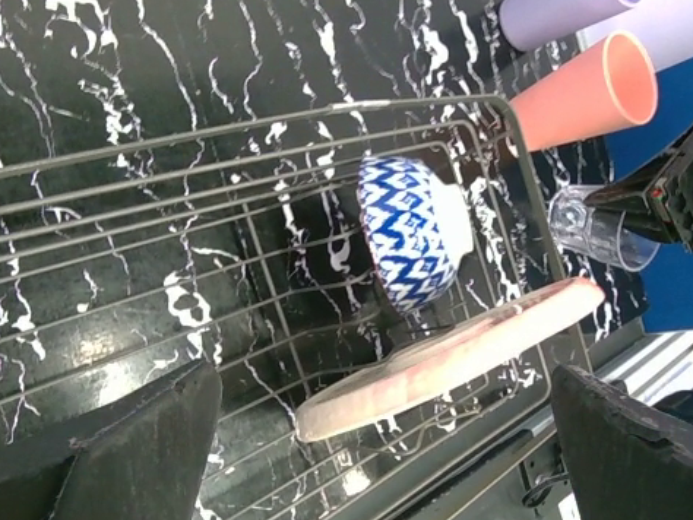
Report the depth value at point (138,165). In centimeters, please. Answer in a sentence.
I'd say 38.8cm.
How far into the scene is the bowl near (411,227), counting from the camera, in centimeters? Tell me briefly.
Somewhere near 35.6cm.
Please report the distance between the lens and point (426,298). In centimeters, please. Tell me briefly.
Depth: 38.3cm.
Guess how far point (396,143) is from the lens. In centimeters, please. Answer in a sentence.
The depth is 51.1cm.
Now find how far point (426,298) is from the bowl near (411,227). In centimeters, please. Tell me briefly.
Estimated: 5.6cm.
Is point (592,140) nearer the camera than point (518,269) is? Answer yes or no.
No
